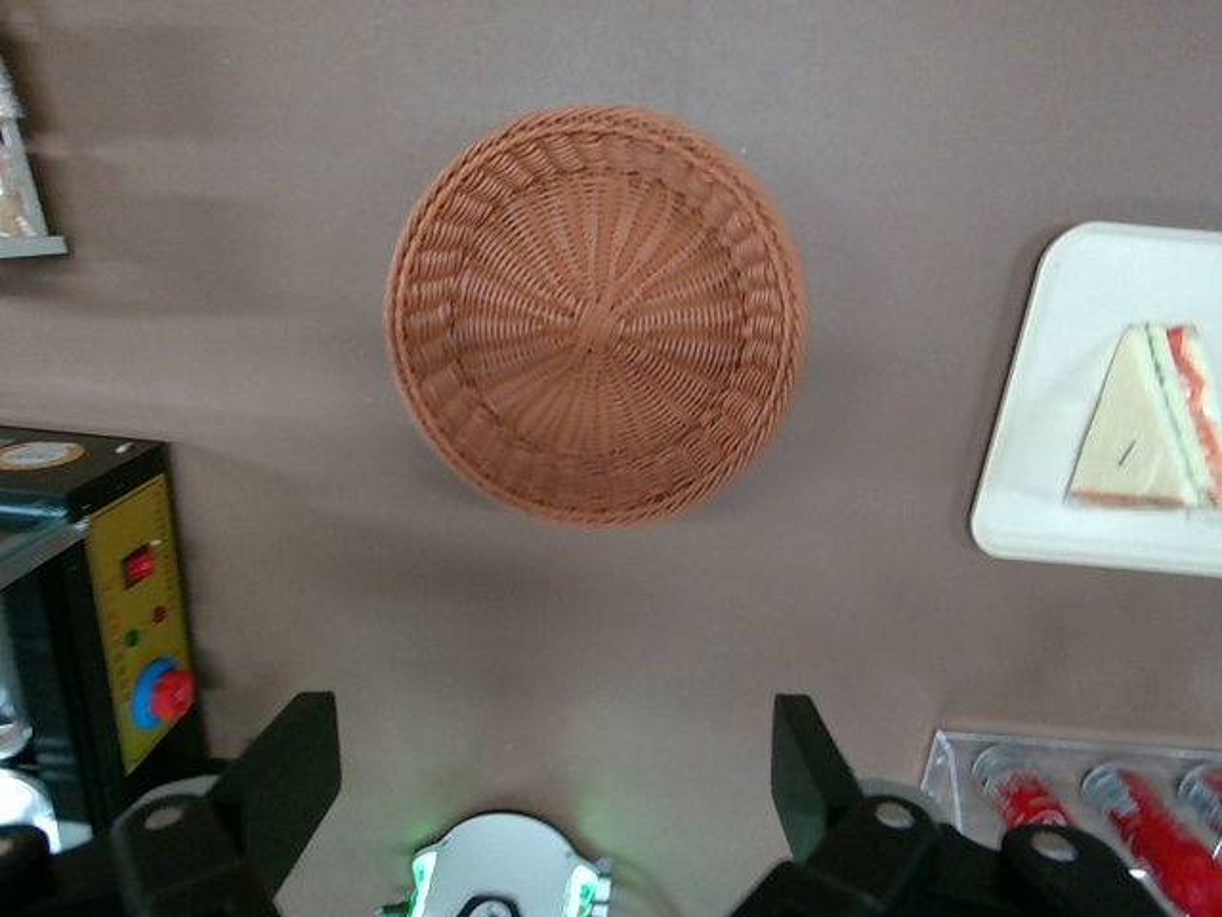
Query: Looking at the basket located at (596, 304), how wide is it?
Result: Roughly 289mm
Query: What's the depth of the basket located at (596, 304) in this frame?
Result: Roughly 550mm
